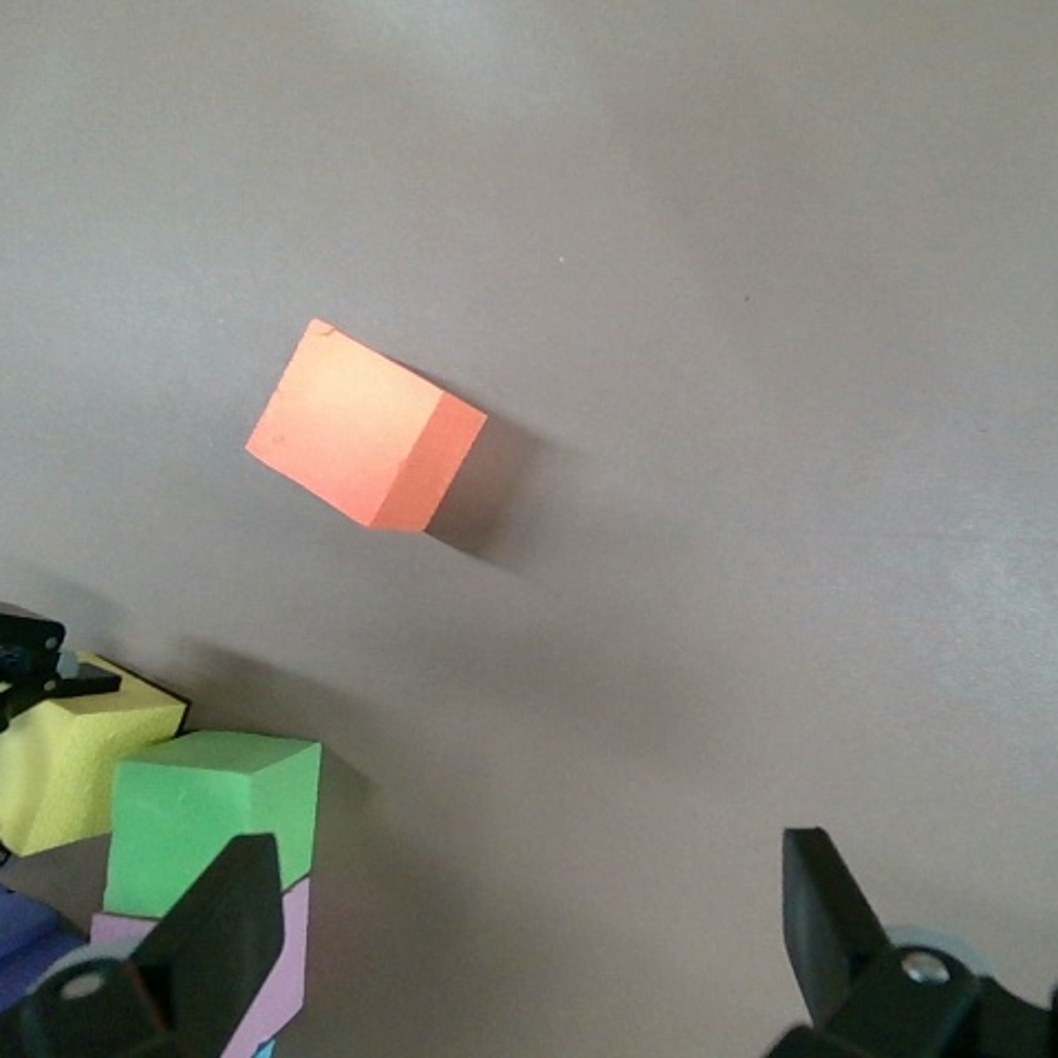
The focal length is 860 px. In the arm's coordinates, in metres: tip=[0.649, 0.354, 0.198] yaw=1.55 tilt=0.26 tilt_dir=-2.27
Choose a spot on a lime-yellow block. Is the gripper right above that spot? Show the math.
Lime-yellow block: at (42, 776)
Going straight down, the gripper lands at: (656, 696)
Offset right in the image ≈ -0.223 m
Offset up in the image ≈ -0.023 m
Image right, in the arm's axes = (cos(yaw), sin(yaw)) = (cos(1.55), sin(1.55)) = (0.021, 1.000)
Image up, in the arm's axes = (-sin(yaw), cos(yaw)) = (-1.000, 0.021)
Move = offset right × image right + offset up × image up = -0.223 × (0.021, 1.000) + (-0.023) × (-1.000, 0.021) = (0.018, -0.223) m
Target = tip + move = (0.649, 0.354) + (0.018, -0.223) = (0.667, 0.131) m
Length of the move = √(0.018² + (-0.223)²) = 0.224 m
Lined up (within 0.02 m)? 0.224 ≥ 0.02, so no
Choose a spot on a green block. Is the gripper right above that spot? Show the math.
Green block: at (203, 787)
Going straight down, the gripper lands at: (656, 696)
Offset right in the image ≈ -0.168 m
Offset up in the image ≈ -0.030 m
Image right, in the arm's axes = (cos(yaw), sin(yaw)) = (cos(1.55), sin(1.55)) = (0.021, 1.000)
Image up, in the arm's axes = (-sin(yaw), cos(yaw)) = (-1.000, 0.021)
Move = offset right × image right + offset up × image up = -0.168 × (0.021, 1.000) + (-0.030) × (-1.000, 0.021) = (0.026, -0.169) m
Target = tip + move = (0.649, 0.354) + (0.026, -0.169) = (0.675, 0.185) m
Length of the move = √(0.026² + (-0.169)²) = 0.171 m
Lined up (within 0.02 m)? 0.171 ≥ 0.02, so no
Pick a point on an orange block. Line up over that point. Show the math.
Orange block: at (355, 428)
Going straight down, the gripper lands at: (656, 696)
Offset right in the image ≈ -0.104 m
Offset up in the image ≈ 0.107 m
Image right, in the arm's axes = (cos(yaw), sin(yaw)) = (cos(1.55), sin(1.55)) = (0.021, 1.000)
Image up, in the arm's axes = (-sin(yaw), cos(yaw)) = (-1.000, 0.021)
Move = offset right × image right + offset up × image up = -0.104 × (0.021, 1.000) + 0.107 × (-1.000, 0.021) = (-0.109, -0.102) m
Target = tip + move = (0.649, 0.354) + (-0.109, -0.102) = (0.540, 0.252) m
Length of the move = √((-0.109)² + (-0.102)²) = 0.149 m
Lined up to begin with (within 0.02 m)? 0.149 ≥ 0.02, so no
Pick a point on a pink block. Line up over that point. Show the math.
Pink block: at (278, 1001)
Going straight down, the gripper lands at: (656, 696)
Offset right in the image ≈ -0.158 m
Offset up in the image ≈ -0.127 m
Image right, in the arm's axes = (cos(yaw), sin(yaw)) = (cos(1.55), sin(1.55)) = (0.021, 1.000)
Image up, in the arm's axes = (-sin(yaw), cos(yaw)) = (-1.000, 0.021)
Move = offset right × image right + offset up × image up = -0.158 × (0.021, 1.000) + (-0.127) × (-1.000, 0.021) = (0.124, -0.161) m
Target = tip + move = (0.649, 0.354) + (0.124, -0.161) = (0.773, 0.193) m
Length of the move = √(0.124² + (-0.161)²) = 0.203 m
Lined up to begin with (within 0.02 m)? 0.203 ≥ 0.02, so no
